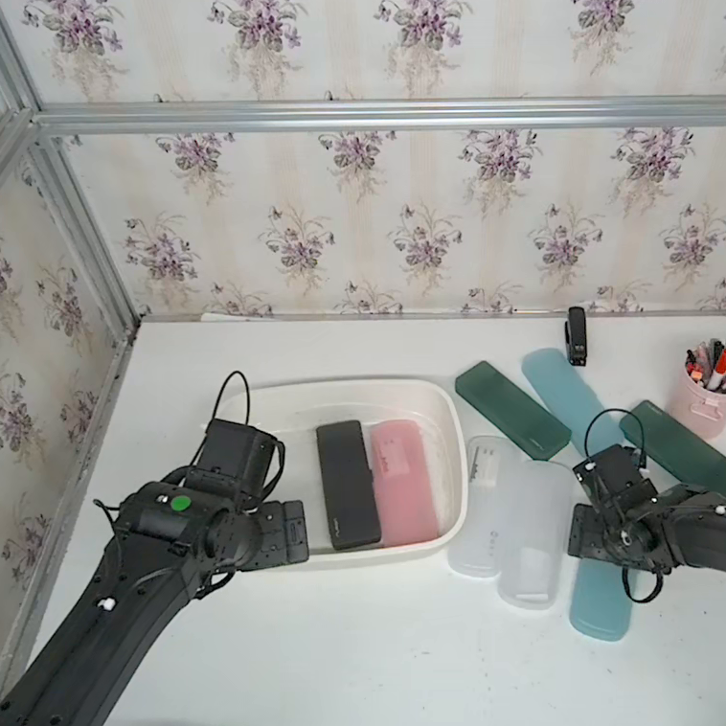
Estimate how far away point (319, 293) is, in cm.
123.0
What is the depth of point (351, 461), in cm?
101.8
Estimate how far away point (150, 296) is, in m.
1.22
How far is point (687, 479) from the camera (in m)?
1.03
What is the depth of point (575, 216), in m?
1.13
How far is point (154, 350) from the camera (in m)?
1.20
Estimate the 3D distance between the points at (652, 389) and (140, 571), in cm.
85.8
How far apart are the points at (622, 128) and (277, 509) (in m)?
0.73
